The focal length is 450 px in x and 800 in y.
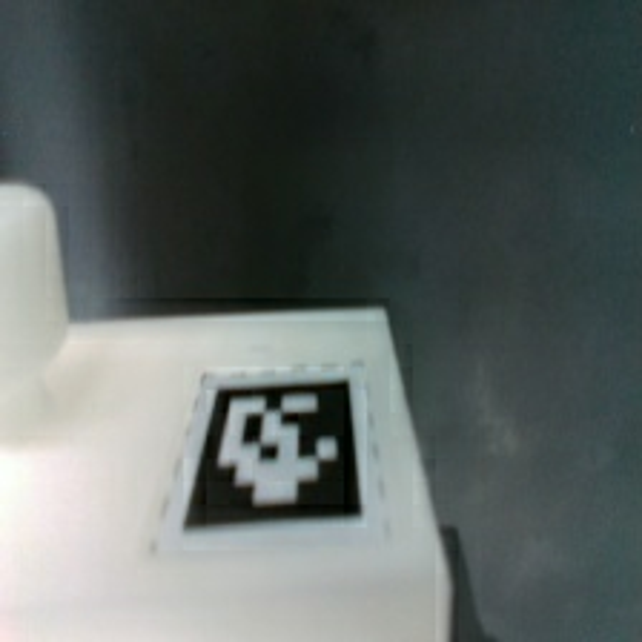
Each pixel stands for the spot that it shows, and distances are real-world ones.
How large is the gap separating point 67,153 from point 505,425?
0.14 m

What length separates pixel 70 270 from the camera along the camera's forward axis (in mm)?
138

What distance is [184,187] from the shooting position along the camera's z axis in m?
0.13

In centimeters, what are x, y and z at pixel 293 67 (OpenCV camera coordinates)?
(-0.9, -3.9, 12.6)

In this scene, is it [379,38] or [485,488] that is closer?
[379,38]

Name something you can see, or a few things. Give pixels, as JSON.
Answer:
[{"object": "tag", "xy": [279, 451]}]

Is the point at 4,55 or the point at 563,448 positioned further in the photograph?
the point at 563,448

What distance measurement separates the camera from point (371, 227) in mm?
135

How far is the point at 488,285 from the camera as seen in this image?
0.14 m

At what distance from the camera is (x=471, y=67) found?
0.411 ft

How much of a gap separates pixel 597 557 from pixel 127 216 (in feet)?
0.55

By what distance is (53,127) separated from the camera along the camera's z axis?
0.425 feet

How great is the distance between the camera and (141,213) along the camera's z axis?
5.28 inches

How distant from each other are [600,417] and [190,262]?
0.435ft

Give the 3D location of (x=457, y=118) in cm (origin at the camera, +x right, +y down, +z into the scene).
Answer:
(3.7, -3.1, 12.8)

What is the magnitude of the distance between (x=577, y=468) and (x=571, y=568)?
0.074ft

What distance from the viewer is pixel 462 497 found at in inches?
6.01
